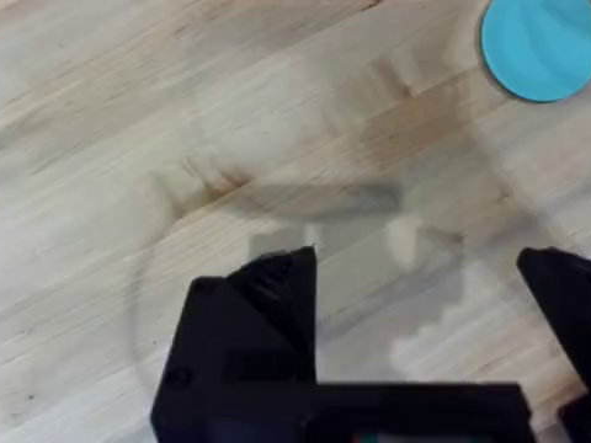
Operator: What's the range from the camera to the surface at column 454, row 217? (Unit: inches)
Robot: 15.8
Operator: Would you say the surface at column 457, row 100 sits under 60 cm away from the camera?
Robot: yep
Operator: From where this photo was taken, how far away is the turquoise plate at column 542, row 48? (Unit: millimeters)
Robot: 404
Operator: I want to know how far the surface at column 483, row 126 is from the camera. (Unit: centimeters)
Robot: 40.6
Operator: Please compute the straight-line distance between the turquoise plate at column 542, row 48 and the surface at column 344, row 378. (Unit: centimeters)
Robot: 35.1
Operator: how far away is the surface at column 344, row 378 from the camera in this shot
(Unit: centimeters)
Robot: 39.7
